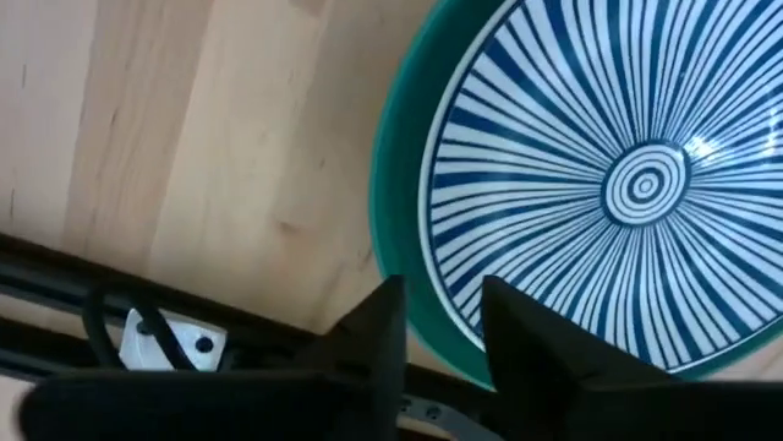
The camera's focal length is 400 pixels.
How far off is the blue-and-white striped plate at 602,189 from the hand's fingertips? Report lengths in mm. A rough figure will do.
=> 129 mm
